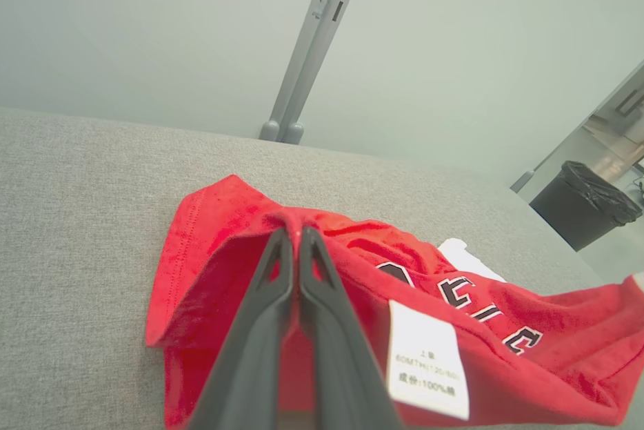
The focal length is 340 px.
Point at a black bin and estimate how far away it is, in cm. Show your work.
Location: (584, 201)
Endpoints: (551, 181), (609, 230)
Size in pixels = √((609 - 551)² + (230 - 181)²) = 76 px
True size ≈ 23.6 cm
Depth = focal length × true size / size in pixels = 340 × 23.6 / 76 = 105.6 cm
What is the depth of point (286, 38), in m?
0.63
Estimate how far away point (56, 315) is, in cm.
21.0
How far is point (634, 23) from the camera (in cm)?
81.8
